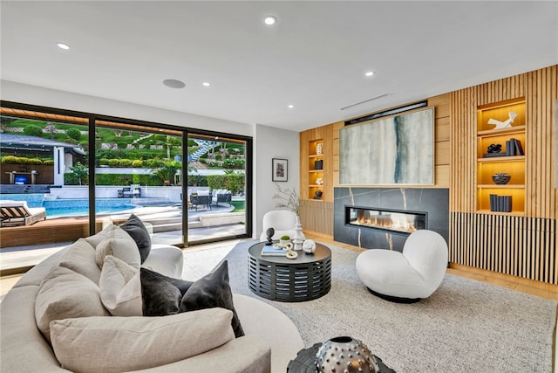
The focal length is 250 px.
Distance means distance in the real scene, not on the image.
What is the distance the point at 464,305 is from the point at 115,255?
330cm

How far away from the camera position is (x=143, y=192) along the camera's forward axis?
446cm

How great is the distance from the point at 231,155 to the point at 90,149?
2.52m

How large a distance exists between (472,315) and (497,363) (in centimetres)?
68

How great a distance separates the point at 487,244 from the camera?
3.42 meters

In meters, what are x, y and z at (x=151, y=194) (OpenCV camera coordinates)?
(-2.34, 0.14, 4.54)

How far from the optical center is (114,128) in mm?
4199

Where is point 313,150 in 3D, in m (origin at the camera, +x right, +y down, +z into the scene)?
(0.88, -0.92, 6.37)

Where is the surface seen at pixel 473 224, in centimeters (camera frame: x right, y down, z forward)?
(277, 55, 354)

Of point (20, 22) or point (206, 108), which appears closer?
point (20, 22)

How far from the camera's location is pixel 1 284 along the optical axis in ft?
10.3

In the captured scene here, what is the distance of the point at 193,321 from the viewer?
882mm

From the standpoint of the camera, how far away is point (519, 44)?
2451mm

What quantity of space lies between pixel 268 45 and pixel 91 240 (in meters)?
2.39

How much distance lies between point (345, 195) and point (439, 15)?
365cm

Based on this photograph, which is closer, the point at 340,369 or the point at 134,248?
the point at 340,369

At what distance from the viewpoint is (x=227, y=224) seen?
5570mm

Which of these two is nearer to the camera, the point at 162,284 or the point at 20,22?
the point at 162,284

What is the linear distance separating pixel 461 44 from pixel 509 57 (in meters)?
0.74

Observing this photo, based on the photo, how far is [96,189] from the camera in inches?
158

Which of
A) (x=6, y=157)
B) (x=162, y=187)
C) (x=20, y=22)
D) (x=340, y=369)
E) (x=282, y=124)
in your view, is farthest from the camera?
(x=282, y=124)

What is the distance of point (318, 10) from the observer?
198cm

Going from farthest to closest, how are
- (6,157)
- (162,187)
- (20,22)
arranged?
(162,187) → (6,157) → (20,22)
